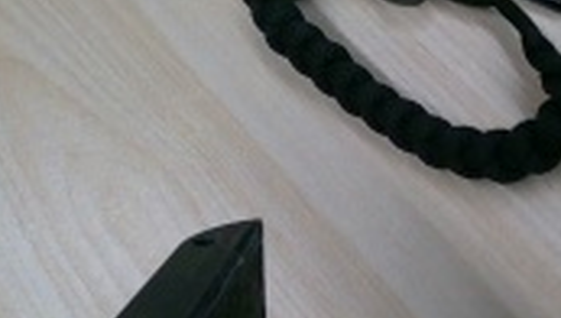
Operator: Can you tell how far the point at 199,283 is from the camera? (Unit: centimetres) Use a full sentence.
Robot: The camera's distance to the point at 199,283 comes out to 8.2 cm.
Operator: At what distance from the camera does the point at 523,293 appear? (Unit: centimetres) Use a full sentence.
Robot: The distance from the camera to the point at 523,293 is 14.0 cm.
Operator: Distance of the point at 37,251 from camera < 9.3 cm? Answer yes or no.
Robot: no
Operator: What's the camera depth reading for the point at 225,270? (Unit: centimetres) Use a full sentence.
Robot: The point at 225,270 has a depth from the camera of 8.6 cm.
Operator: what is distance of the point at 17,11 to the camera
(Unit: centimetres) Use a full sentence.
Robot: The distance from the camera to the point at 17,11 is 20.4 cm.
